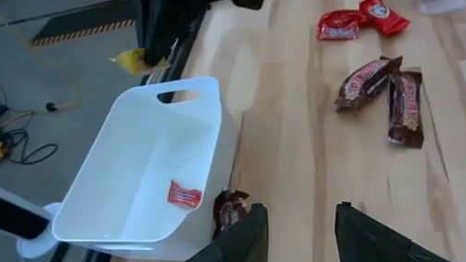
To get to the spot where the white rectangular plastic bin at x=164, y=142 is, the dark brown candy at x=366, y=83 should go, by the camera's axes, 258 millimeters to the left, 66 millimeters down and 58 millimeters forward.
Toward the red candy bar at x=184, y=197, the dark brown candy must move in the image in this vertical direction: down.
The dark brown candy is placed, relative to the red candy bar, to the right in this shot.
